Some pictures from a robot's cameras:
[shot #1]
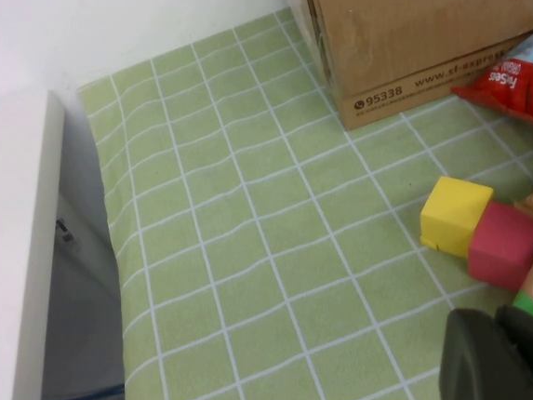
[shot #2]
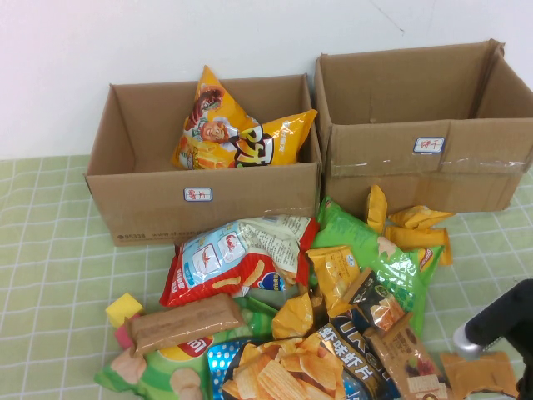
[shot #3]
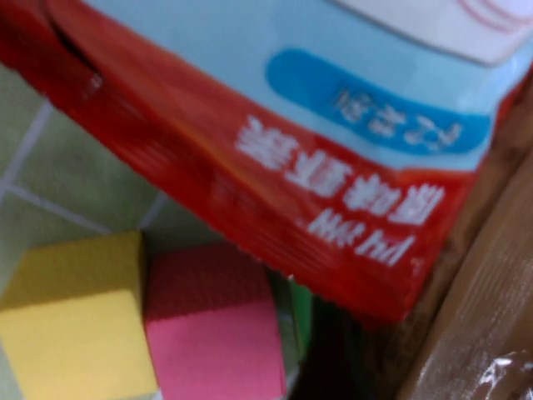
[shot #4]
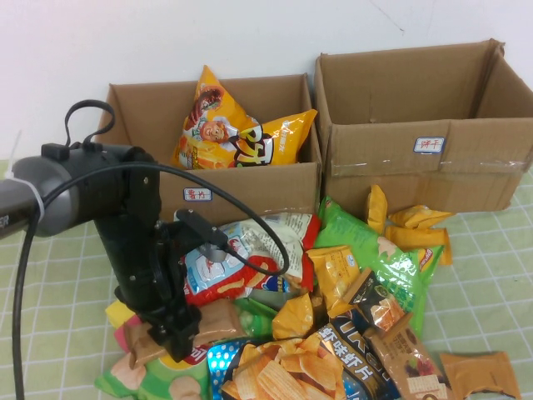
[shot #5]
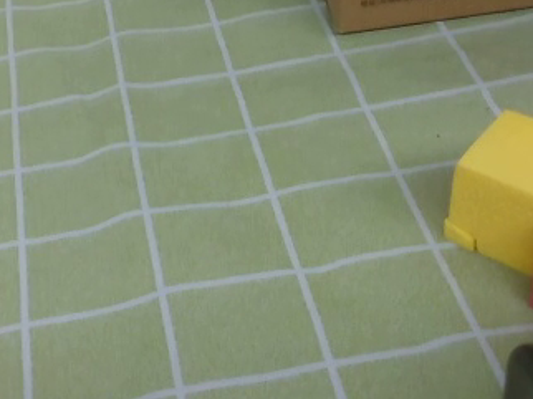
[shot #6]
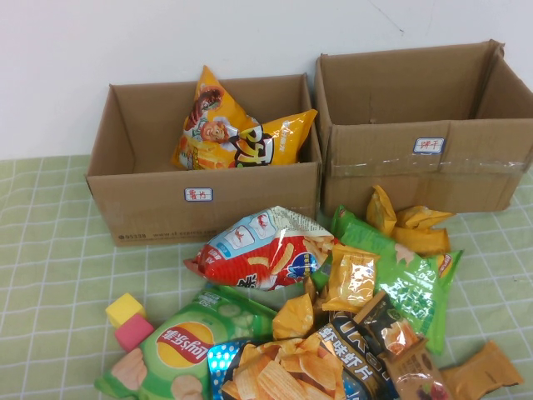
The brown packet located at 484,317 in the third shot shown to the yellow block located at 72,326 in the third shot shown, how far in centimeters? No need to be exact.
10cm
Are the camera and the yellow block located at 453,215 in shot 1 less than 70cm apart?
yes
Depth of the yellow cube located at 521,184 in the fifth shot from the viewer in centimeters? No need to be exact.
33cm
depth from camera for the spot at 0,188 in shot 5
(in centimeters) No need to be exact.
39cm
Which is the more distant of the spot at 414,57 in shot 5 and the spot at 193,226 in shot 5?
the spot at 414,57 in shot 5
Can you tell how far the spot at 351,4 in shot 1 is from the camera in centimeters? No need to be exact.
39cm
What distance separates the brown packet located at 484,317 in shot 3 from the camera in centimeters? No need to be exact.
9cm
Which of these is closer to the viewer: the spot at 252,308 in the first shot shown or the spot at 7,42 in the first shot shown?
the spot at 252,308 in the first shot shown
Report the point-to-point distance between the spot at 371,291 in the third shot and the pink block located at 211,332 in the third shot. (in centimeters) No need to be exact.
7cm
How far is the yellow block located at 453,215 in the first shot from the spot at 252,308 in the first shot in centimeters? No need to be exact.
15cm
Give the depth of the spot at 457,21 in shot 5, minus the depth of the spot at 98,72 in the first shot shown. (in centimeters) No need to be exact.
-19cm
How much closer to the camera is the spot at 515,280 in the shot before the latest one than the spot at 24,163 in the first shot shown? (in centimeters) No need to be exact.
22cm
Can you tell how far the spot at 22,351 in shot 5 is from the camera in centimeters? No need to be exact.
33cm
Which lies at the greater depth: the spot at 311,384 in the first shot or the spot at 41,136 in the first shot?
the spot at 41,136 in the first shot
